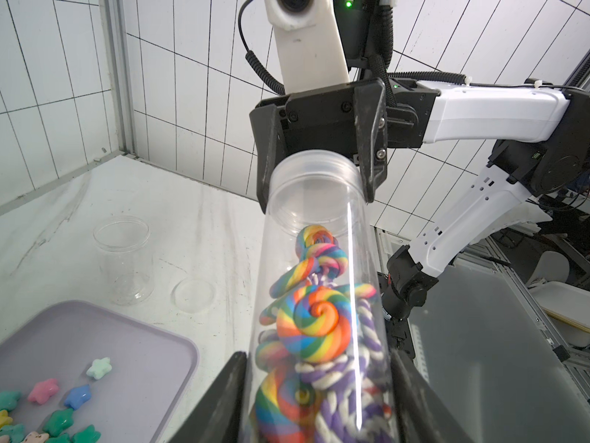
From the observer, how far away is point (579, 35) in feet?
1.586

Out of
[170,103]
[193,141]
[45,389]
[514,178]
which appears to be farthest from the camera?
[193,141]

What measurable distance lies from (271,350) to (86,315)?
0.432m

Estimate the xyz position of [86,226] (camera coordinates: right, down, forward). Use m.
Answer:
(-0.388, 0.010, 0.503)

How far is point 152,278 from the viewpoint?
457 mm

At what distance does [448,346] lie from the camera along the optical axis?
1.674 ft

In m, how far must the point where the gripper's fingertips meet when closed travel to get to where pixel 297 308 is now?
0.031

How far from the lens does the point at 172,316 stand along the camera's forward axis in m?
0.414

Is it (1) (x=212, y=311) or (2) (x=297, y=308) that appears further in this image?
(1) (x=212, y=311)

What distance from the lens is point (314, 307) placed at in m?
0.077

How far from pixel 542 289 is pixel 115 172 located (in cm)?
140.1

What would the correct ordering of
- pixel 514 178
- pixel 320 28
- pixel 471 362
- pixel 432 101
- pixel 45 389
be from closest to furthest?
pixel 320 28
pixel 432 101
pixel 45 389
pixel 514 178
pixel 471 362

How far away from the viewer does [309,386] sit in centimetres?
6.6

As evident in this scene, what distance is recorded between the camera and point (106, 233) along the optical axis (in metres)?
0.361

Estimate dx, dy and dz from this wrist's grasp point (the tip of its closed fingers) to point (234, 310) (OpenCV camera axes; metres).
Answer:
(-0.112, 0.097, 0.354)

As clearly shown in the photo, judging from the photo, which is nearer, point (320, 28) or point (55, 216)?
point (320, 28)

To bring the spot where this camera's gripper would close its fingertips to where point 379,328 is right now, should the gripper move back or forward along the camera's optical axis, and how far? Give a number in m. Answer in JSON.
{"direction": "back", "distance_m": 0.018}

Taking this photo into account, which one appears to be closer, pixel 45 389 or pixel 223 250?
pixel 45 389

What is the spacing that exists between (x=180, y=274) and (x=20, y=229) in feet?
0.871

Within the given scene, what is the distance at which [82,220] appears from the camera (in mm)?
512

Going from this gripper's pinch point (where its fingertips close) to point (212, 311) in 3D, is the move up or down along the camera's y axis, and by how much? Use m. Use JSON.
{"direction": "down", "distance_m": 0.093}

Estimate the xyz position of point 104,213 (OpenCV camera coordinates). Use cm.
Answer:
(-38.2, -1.5, 53.8)

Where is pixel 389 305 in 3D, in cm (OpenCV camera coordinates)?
(19.6, 16.3, 49.7)

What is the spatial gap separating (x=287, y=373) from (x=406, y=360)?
44mm

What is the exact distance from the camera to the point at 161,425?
0.307 m

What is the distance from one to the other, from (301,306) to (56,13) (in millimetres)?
708

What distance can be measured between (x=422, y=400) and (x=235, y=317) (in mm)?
411
